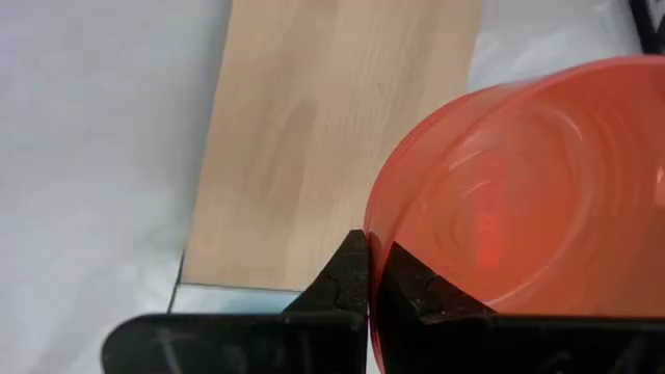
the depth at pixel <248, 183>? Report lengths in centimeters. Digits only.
24.7
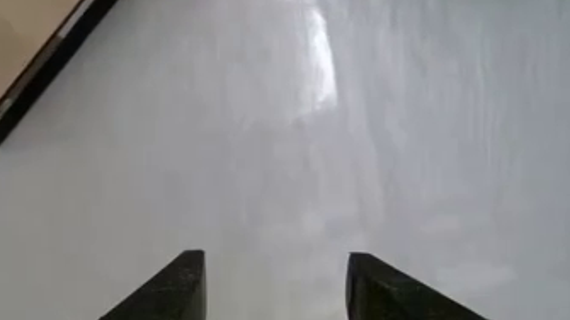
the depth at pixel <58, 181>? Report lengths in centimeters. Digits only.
36.4
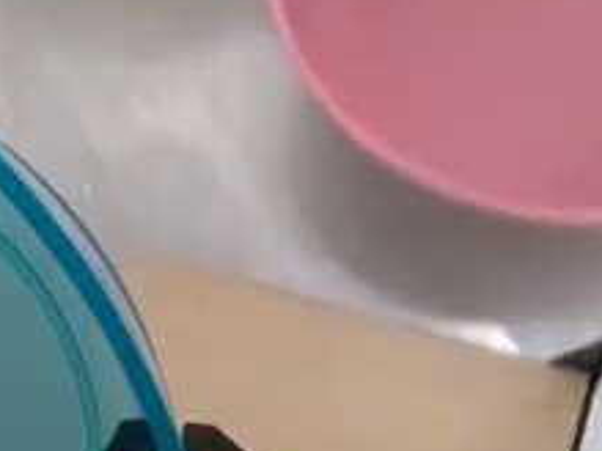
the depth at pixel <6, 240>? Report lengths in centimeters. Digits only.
12.3
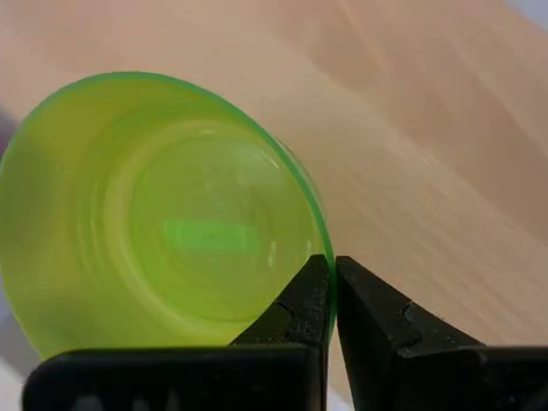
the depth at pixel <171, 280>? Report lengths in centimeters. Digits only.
14.9
